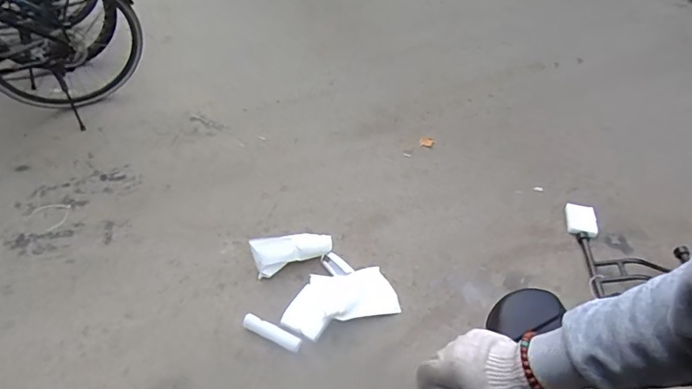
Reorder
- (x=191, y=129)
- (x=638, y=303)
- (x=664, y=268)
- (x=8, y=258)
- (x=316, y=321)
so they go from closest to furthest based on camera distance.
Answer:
1. (x=638, y=303)
2. (x=316, y=321)
3. (x=8, y=258)
4. (x=664, y=268)
5. (x=191, y=129)

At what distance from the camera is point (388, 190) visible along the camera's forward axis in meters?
2.178

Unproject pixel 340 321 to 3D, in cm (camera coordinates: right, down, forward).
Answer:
(-1.9, 42.6, 160.3)

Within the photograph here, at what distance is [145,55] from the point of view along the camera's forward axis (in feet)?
8.231

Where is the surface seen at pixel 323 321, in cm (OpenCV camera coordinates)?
(-7.4, 42.2, 159.6)

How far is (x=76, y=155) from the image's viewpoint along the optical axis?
2.178 metres

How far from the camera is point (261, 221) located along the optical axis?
196.7cm

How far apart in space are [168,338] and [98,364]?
0.702ft

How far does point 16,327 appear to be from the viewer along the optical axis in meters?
1.546

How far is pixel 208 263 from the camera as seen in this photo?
180.5cm

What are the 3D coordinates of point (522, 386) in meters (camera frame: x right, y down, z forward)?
(0.209, 0.228, 0.570)

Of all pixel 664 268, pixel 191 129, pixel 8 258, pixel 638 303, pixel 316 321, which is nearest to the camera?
pixel 638 303

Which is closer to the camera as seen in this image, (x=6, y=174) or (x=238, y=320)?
(x=238, y=320)

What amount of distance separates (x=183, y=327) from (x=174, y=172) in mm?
789

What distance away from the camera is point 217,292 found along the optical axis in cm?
171.8

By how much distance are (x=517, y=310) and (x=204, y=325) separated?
1.213 meters

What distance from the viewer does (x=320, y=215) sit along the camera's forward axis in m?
2.009

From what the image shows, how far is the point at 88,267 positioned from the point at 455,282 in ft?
4.420

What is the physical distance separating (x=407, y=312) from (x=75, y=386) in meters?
1.073

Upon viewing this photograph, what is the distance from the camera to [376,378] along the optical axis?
4.986ft

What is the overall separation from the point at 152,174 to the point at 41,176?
0.468 m

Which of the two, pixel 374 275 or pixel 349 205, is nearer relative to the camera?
pixel 374 275
